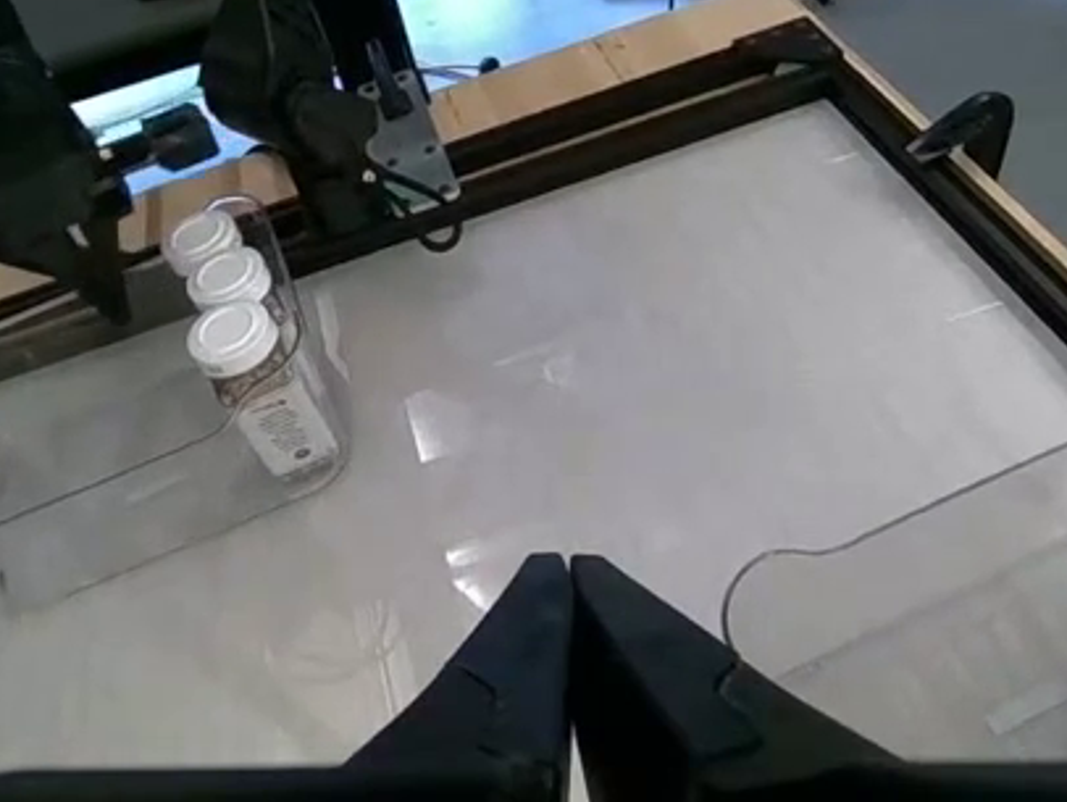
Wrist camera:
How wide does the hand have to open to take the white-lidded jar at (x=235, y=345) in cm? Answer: 3.9 centimeters
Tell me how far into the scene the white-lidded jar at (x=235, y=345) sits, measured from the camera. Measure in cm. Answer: 44.4 centimeters
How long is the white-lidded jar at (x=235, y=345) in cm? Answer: 11.0 centimeters
